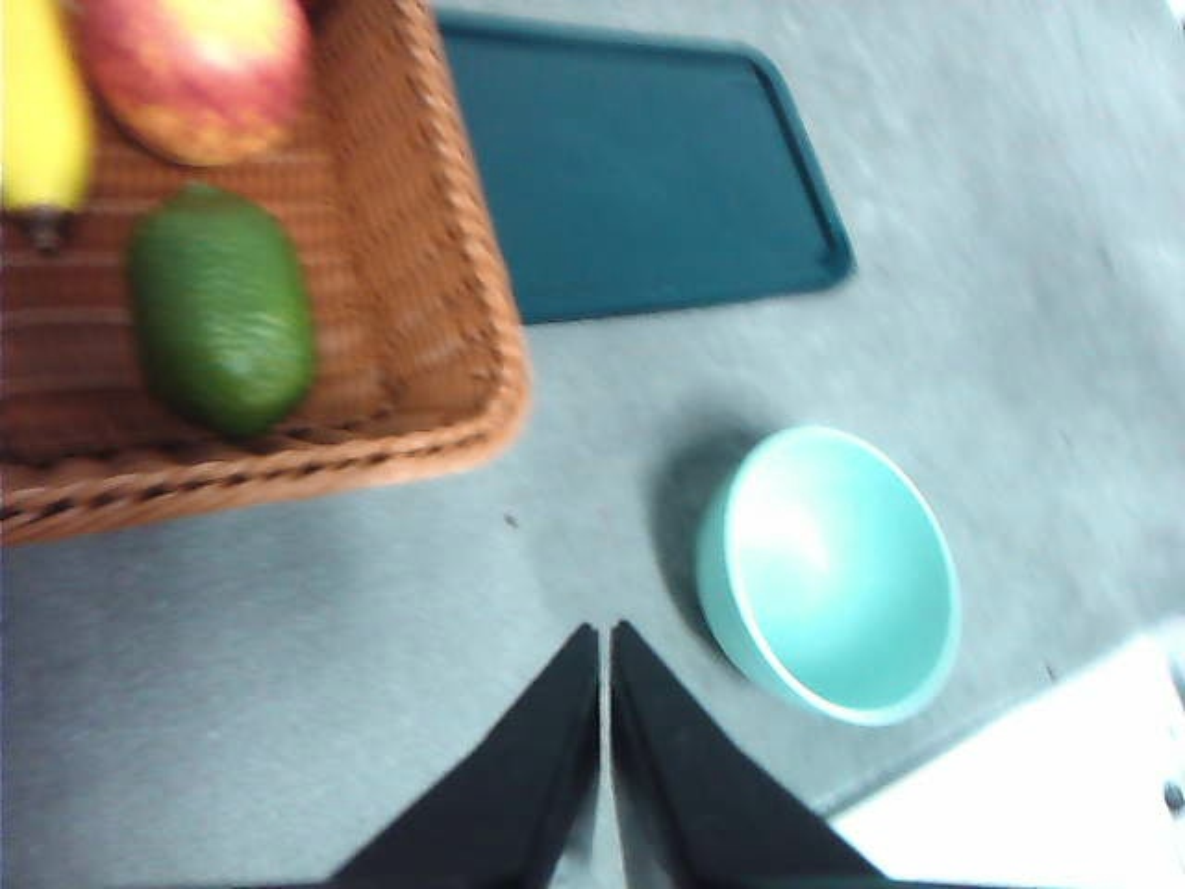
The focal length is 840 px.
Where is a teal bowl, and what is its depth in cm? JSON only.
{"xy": [828, 569], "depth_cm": 41.1}
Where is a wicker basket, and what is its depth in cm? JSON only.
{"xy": [436, 278], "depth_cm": 31.2}
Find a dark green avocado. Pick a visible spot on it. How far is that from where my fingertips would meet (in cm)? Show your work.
Where the fingertips would meet: at (613, 647), depth ≈ 12.3 cm
Dark green avocado: at (224, 310), depth ≈ 25.2 cm
Ahead = object depth − fingertip depth = 25.2 − 12.3 = 12.9 cm
Right of the fingertips ≈ -11.5 cm
Down from the fingertips ≈ -7.0 cm
Distance = √(ahead² + right² + down²) = √(12.9² + (-11.5)² + (-7.0)²) = 18.6 cm
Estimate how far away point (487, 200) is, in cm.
38.9
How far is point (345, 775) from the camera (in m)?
0.281
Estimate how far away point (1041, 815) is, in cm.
42.5
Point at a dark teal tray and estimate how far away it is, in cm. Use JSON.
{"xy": [628, 169], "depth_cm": 44.0}
